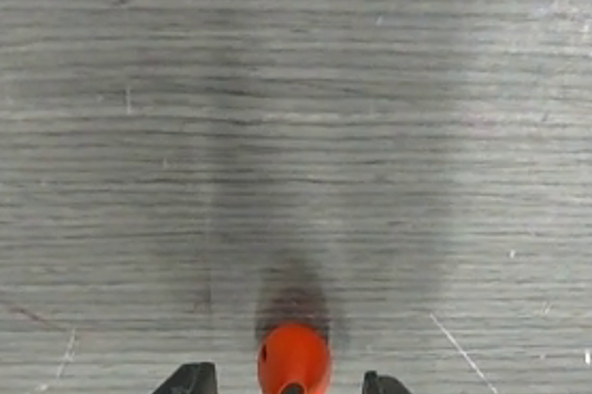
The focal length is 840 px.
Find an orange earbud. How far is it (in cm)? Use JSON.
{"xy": [292, 354], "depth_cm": 15.1}
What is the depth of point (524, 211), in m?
0.15
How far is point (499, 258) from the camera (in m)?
0.15
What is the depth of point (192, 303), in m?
0.15
